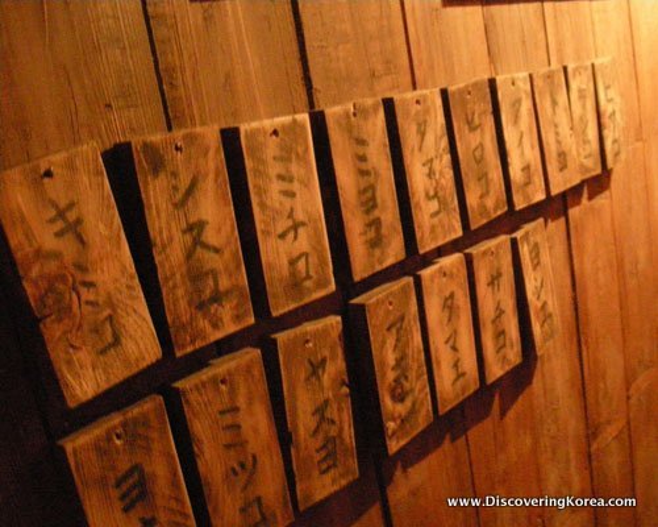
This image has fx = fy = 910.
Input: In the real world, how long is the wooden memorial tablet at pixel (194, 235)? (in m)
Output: Roughly 0.155 m at its longest.
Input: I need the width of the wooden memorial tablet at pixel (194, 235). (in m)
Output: Probably around 0.063 m.
